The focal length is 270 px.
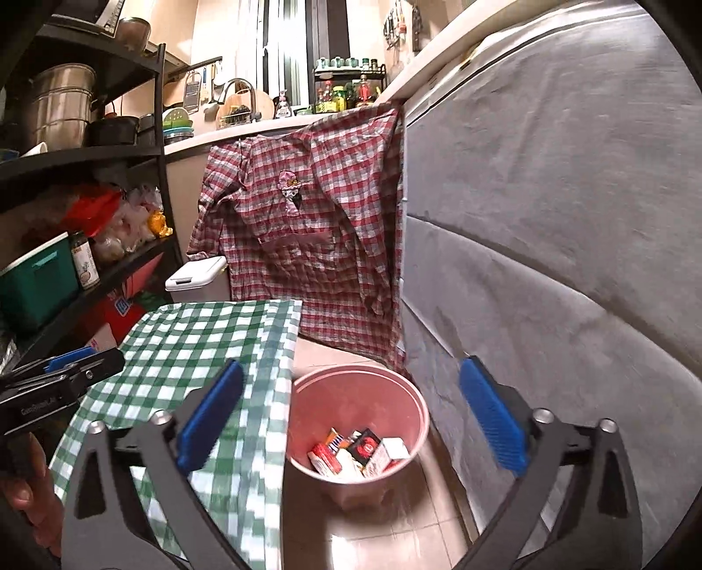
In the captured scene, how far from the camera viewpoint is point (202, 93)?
111.1 cm

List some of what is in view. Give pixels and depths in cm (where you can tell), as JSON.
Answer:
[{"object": "pink bucket", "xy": [408, 408], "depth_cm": 44.5}, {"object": "green-checked cloth", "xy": [184, 338], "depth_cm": 53.6}, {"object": "grey cloth-covered panel", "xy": [549, 219], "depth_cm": 16.4}, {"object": "black shelf rack", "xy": [110, 154]}, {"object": "red plaid shirt", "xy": [307, 228], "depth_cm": 82.9}, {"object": "white lidded bin", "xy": [198, 281], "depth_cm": 77.2}]

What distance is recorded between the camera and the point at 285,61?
3.895ft

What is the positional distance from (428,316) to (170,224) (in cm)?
100.0

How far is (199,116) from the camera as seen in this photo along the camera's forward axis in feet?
3.838

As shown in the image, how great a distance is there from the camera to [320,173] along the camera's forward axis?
689 millimetres

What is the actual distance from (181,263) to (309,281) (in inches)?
22.33

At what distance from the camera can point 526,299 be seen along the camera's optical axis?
20.6 cm

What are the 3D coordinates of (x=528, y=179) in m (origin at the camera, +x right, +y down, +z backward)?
(0.151, -0.092, -0.180)

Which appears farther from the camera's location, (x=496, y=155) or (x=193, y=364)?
(x=193, y=364)

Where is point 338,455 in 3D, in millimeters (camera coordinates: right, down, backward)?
(-25, 352, -487)

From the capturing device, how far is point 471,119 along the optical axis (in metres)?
0.243

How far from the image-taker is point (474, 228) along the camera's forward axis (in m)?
0.291

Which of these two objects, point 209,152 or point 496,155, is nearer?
point 496,155

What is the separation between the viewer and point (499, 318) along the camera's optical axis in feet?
0.830

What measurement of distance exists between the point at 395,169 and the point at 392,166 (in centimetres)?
1.2

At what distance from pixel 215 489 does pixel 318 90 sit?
159.5 centimetres

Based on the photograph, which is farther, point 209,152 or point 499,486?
point 209,152
